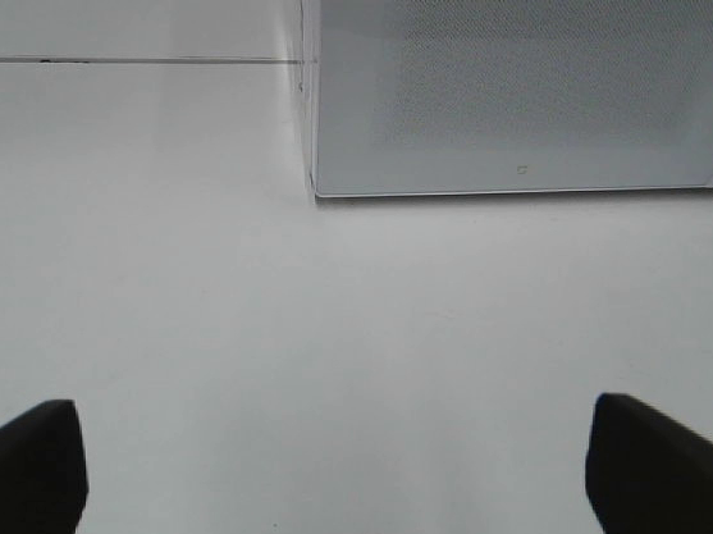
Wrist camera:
How much higher or lower than the tool line is the microwave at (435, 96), as seen by the wrist camera (inches)? up 1.3
What distance separates the microwave from the camera (inches)? Digits only. 18.3
Compute the lateral displacement of the microwave from the center of the fingertips. In inches, please. right 3.0
